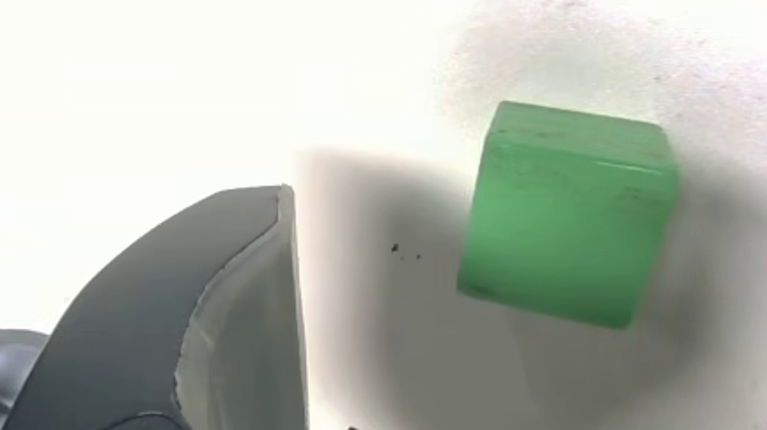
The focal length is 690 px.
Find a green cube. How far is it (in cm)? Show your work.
Position in the image: (567, 218)
Opposite edges: (474, 191), (663, 233)
Span in pixels = √((663 − 474)² + (233 − 191)²) = 194 px
Real span ≈ 4.0 cm
Depth = focal length × real span ÷ span in pixels = 690 × 4.0 ÷ 194 = 14.2 cm
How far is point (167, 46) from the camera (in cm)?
21.1
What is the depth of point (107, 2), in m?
0.21
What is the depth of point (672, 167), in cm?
14.3
